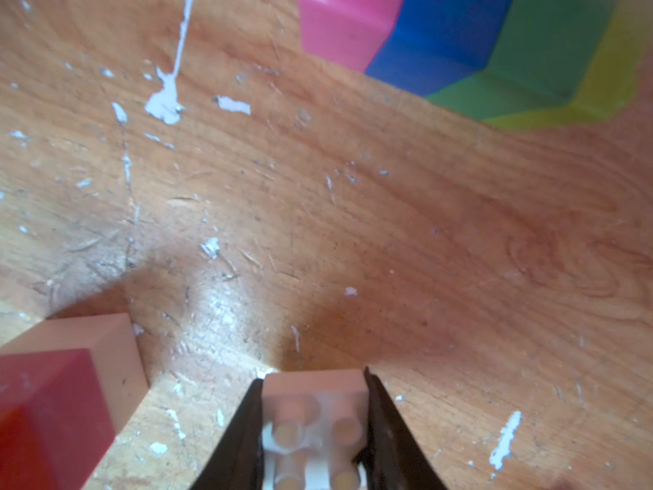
The side offset from the fingertips to the white brick at 313,427 works out to 1 mm to the left.
